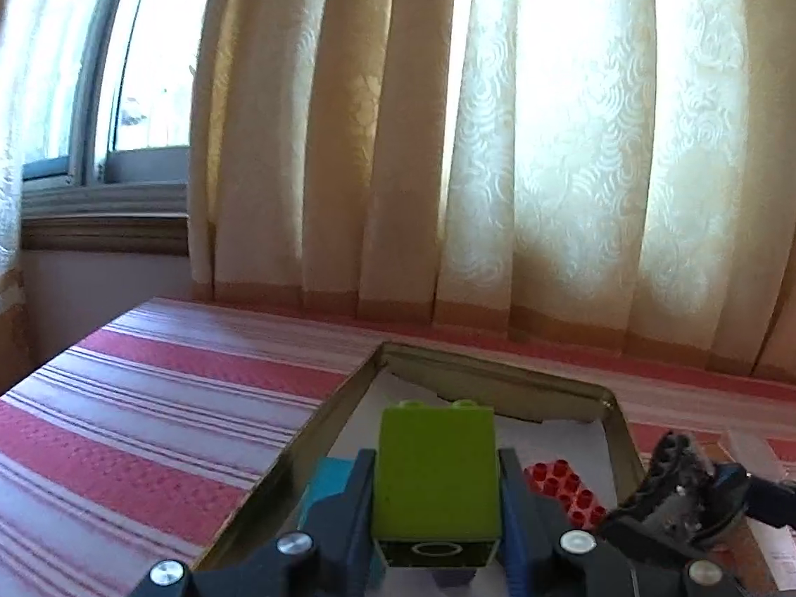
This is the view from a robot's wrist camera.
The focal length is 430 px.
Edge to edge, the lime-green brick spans 3.1cm.
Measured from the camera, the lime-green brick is 10.8cm away.
